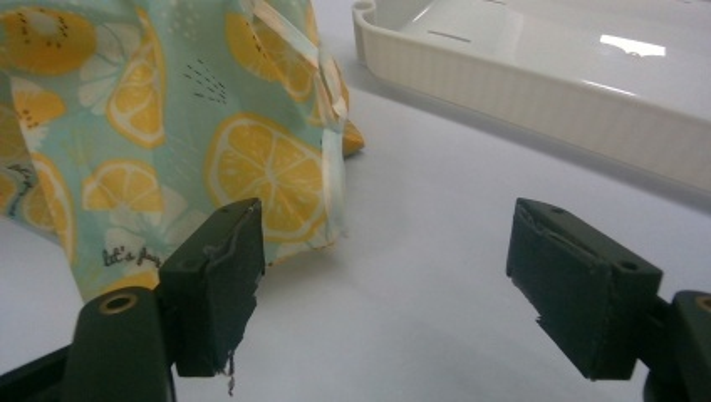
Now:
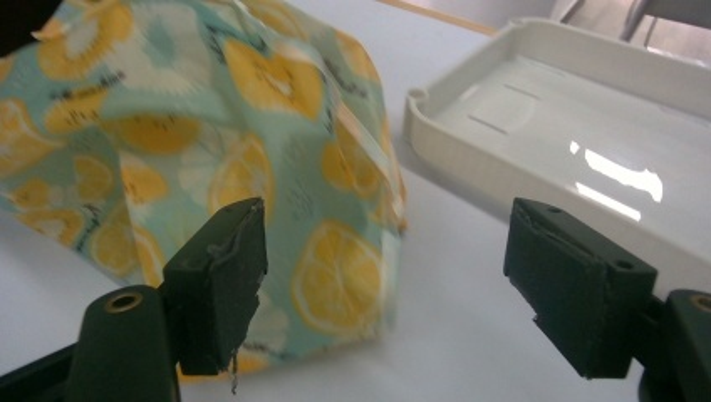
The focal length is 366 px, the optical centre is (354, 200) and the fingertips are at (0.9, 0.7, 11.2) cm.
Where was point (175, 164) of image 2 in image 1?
[73, 82]
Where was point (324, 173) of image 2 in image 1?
[233, 52]
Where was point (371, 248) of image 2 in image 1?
[310, 148]
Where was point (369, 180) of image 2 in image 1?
[302, 81]
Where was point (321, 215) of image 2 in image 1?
[237, 103]
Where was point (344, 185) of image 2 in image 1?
[264, 72]
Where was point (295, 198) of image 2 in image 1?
[196, 75]
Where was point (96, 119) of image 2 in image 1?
out of view
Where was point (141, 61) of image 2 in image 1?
out of view
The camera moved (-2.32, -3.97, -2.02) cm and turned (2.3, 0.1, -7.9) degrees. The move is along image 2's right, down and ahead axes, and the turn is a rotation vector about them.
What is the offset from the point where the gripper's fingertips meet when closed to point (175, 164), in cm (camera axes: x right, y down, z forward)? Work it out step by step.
In image 1: (73, 82)
Lens distortion: small
Without the rotation = (73, 82) rotated by (-2.3, -0.1, 7.9) degrees = (94, 61)
Disparity in y = 61 - 164 = -103 px
Pixels from centre = 61 - 200 = -139 px
Depth = (focal length · move down - pixels from centre · move ahead) / disparity = (366 · (-3.97) - (-139) · (-2.02)) / (-103) = (-1453.02 - 280.78) / (-103) = -1733.8 / (-103) = 16.8 cm
Right of the camera = (x - centre x) · depth / focal length = (175 - 354) · 16.8 / 366 = -8.2 cm
Down from the camera = (y - centre y) · depth / focal length = (164 - 200) · 16.8 / 366 = -1.7 cm
Offset = (right, down, depth) - fingertips = (-8.2, -1.7, 16.8) - (0.9, 0.7, 11.2) = (-9.1, -2.4, 5.6) cm
Would closing now pinch that exact spot? no
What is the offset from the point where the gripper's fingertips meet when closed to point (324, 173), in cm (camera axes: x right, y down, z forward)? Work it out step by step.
In image 1: (233, 52)
Lens distortion: small
Without the rotation = (233, 52) rotated by (-2.3, -0.1, 7.9) degrees = (254, 54)
Disparity in y = 54 - 173 = -119 px
Pixels from centre = 54 - 200 = -146 px
Depth = (focal length · move down - pixels from centre · move ahead) / disparity = (366 · (-3.97) - (-146) · (-2.02)) / (-119) = (-1453.02 - 294.92) / (-119) = -1747.94 / (-119) = 14.7 cm
Right of the camera = (x - centre x) · depth / focal length = (324 - 354) · 14.7 / 366 = -1.2 cm
Down from the camera = (y - centre y) · depth / focal length = (173 - 200) · 14.7 / 366 = -1.1 cm
Offset = (right, down, depth) - fingertips = (-1.2, -1.1, 14.7) - (0.9, 0.7, 11.2) = (-2.1, -1.8, 3.5) cm
Would closing now pinch that exact spot? no
